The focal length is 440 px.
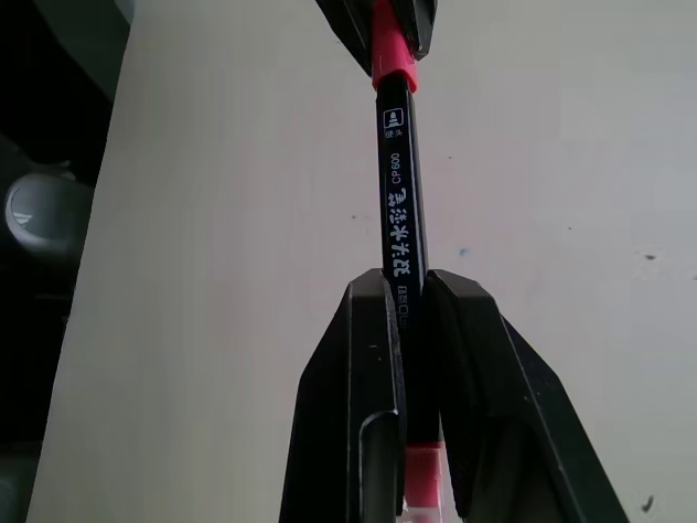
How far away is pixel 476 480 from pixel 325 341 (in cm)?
3.1

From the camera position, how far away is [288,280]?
0.202m

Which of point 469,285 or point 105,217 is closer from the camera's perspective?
point 469,285

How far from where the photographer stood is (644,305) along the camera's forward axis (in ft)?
0.605

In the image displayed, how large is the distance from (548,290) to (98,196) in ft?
0.757

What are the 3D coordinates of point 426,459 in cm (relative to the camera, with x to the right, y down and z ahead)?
(1.5, 3.7, 8.2)

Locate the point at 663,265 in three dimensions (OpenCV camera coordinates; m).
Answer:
(0.139, 0.002, 0.191)

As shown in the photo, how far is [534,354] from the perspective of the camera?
6.7cm

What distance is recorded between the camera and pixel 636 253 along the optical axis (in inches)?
7.68

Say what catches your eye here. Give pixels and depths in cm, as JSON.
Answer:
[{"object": "thin black marker", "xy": [395, 207], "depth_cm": 10.2}]

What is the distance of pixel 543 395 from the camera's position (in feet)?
0.202

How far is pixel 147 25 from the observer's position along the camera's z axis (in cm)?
29.0

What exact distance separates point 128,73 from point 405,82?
23.3 centimetres

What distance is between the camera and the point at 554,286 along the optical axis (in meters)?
0.191

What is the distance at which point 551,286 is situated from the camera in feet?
0.627

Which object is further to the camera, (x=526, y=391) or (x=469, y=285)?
(x=469, y=285)

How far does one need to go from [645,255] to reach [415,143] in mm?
147

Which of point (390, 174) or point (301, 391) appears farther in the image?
point (390, 174)
